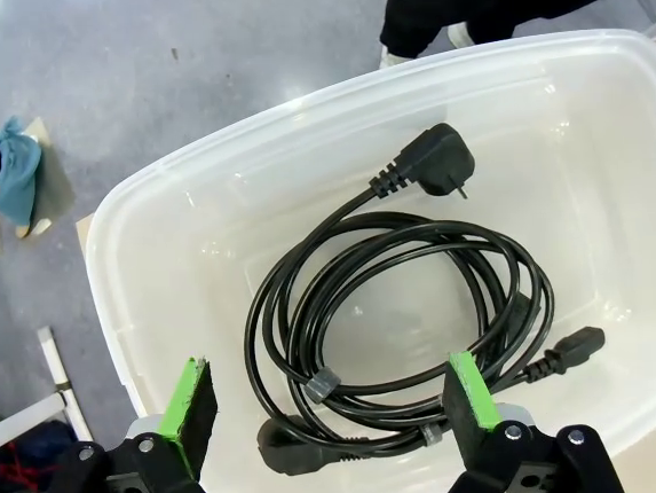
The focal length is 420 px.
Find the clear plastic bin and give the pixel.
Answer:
(148, 216)

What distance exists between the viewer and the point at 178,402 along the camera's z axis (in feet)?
0.37

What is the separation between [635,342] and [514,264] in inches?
4.63

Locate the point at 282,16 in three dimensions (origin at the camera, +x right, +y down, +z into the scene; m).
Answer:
(-0.145, -0.729, 1.175)

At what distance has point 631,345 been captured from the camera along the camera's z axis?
227 millimetres

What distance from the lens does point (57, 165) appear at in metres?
1.22

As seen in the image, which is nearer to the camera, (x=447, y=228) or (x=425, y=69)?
(x=425, y=69)

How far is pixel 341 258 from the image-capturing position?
25.0 centimetres

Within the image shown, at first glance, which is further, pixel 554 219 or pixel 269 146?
pixel 554 219

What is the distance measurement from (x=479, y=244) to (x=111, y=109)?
4.417 ft

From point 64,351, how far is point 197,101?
0.96 metres

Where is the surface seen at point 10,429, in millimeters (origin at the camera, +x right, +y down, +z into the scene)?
(-923, 521, 864)

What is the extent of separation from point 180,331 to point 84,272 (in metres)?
1.23

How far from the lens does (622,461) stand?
27.4 centimetres

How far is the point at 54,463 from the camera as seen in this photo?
1066 millimetres

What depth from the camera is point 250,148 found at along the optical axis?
18.1 centimetres

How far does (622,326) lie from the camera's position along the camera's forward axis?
24.8cm

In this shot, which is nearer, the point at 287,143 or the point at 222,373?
the point at 287,143
